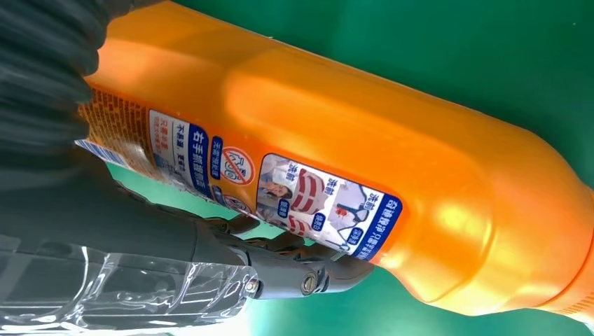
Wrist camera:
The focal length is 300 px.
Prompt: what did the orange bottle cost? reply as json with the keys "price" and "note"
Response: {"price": null, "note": "can't tell the price from the photo"}

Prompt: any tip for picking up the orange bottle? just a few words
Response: grip firmly around the body, keep it upright

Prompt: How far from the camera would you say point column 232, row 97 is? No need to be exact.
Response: 0.11 m

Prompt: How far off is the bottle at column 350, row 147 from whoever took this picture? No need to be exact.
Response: 0.11 m

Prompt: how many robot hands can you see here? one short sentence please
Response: there is one robot hand in view.

